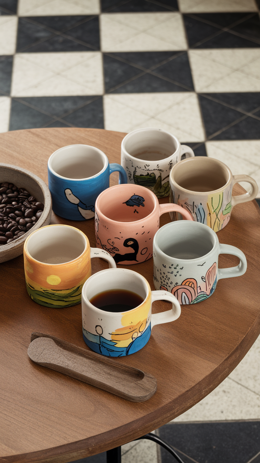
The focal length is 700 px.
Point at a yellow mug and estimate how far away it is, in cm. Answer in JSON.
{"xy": [59, 264], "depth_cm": 84.9}
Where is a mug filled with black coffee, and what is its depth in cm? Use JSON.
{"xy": [121, 312], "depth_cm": 82.3}
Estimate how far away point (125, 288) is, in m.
0.86
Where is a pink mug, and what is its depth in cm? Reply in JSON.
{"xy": [129, 222], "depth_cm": 90.3}
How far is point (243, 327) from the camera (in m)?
0.88
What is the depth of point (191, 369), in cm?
83.7
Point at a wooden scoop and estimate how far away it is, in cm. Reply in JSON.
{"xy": [91, 368], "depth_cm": 82.1}
